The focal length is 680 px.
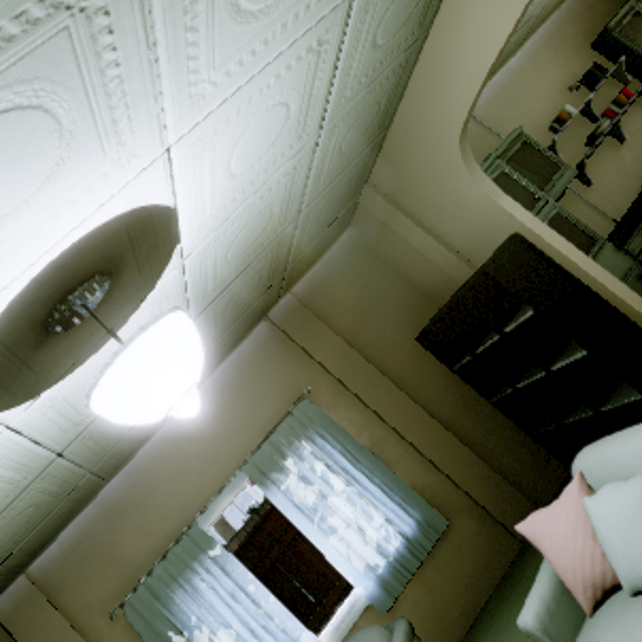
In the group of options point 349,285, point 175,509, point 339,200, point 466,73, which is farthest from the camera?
point 349,285

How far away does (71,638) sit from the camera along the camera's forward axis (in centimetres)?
520

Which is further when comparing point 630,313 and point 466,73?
point 630,313

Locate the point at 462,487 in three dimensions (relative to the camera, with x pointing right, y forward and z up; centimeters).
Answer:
(115, 589, -132)

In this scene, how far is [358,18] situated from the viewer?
270 cm

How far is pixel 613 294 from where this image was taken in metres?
4.54

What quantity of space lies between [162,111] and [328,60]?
3.47 ft

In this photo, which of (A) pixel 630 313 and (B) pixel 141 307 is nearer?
(B) pixel 141 307

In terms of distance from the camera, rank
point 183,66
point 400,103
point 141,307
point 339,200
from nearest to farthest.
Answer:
point 183,66 → point 141,307 → point 400,103 → point 339,200

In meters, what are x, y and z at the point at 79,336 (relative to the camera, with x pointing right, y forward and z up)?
(-0.98, 2.74, -0.05)

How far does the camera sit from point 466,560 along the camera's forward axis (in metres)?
5.79

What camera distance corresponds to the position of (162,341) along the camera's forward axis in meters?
2.28

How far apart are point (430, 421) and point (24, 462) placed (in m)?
3.58

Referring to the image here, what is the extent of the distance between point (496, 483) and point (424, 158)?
9.33 feet

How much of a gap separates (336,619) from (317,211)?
3.13 metres

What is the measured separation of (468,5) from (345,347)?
10.8 feet

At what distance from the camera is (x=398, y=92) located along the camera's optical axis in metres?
4.19

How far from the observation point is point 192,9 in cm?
169

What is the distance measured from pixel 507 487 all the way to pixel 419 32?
389 cm

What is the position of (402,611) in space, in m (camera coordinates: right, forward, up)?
(0.61, 5.62, -2.17)

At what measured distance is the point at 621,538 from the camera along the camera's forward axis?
2.86m

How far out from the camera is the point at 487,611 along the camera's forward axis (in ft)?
18.3

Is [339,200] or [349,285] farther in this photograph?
[349,285]
